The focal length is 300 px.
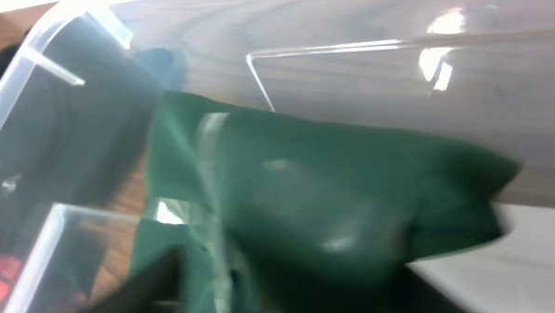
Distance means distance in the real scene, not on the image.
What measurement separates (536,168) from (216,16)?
0.982 feet

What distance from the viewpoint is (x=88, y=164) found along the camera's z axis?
0.301 m

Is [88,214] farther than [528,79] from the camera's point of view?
Yes

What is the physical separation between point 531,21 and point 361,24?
0.110 meters

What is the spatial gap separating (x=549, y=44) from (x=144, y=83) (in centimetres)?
33.6

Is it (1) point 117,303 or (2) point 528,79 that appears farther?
(2) point 528,79

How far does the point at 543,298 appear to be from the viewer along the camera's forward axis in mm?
132

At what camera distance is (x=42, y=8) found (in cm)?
49.4

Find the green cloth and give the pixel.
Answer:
(310,198)

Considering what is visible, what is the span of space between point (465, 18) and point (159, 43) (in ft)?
0.966

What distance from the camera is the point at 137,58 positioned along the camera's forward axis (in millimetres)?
344

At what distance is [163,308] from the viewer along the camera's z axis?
84 millimetres

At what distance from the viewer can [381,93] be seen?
21.3cm

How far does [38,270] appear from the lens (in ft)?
0.878

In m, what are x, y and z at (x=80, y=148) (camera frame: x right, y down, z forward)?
(-0.202, -0.008, 0.310)

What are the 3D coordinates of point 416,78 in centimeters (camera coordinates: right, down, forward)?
(9.6, -5.4, 20.8)

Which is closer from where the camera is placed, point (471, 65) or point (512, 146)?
point (512, 146)

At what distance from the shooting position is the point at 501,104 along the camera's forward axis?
0.179 metres
